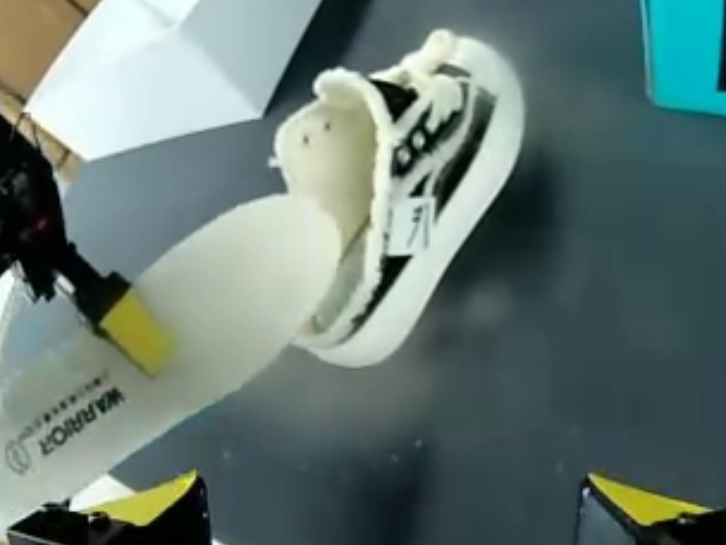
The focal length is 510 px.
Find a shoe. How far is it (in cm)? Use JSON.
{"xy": [407, 149], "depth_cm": 26.9}
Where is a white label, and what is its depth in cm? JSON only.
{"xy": [411, 221], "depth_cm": 29.0}
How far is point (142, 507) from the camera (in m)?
0.08
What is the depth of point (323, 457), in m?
0.32
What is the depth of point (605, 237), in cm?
29.7
